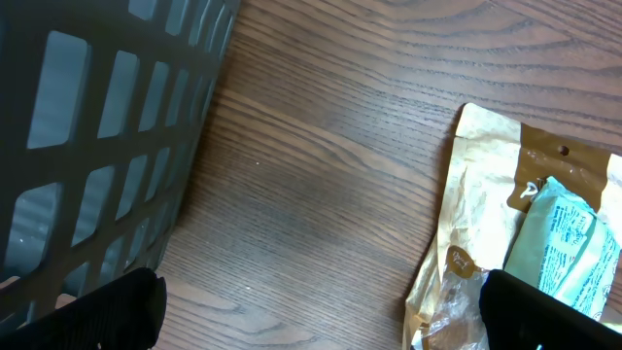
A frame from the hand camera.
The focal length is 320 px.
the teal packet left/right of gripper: Right
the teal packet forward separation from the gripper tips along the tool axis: 8.0 centimetres
